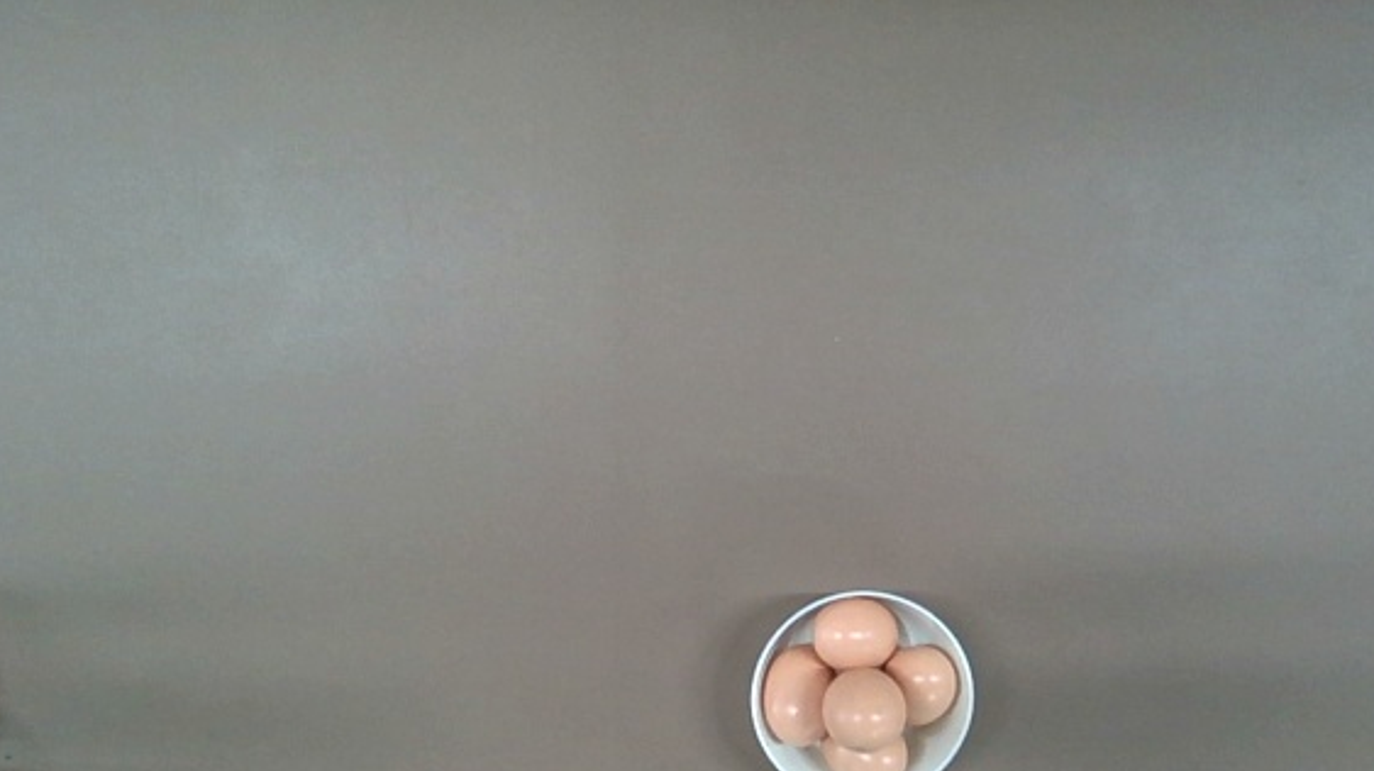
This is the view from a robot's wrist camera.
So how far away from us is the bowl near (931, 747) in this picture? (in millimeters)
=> 516
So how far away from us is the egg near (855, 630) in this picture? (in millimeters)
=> 497
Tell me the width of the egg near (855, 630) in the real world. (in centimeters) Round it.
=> 4
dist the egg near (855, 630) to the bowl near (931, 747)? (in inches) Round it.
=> 3
